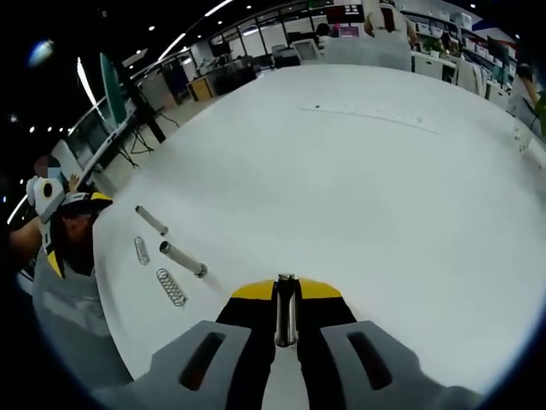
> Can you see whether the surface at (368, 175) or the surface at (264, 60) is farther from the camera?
the surface at (264, 60)
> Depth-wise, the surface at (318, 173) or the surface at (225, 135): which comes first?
the surface at (318, 173)
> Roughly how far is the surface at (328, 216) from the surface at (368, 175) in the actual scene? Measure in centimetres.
about 7.9cm
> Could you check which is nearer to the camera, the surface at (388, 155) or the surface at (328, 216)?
the surface at (328, 216)
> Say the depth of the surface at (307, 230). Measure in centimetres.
about 17.9cm
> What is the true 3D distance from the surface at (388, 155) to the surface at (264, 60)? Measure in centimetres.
about 539.6cm
